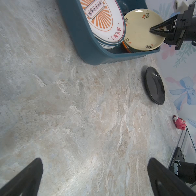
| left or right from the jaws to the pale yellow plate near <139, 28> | right |
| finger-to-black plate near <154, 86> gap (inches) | 17.2 |
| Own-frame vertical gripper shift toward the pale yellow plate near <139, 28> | up |
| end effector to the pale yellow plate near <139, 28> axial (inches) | 15.0 |
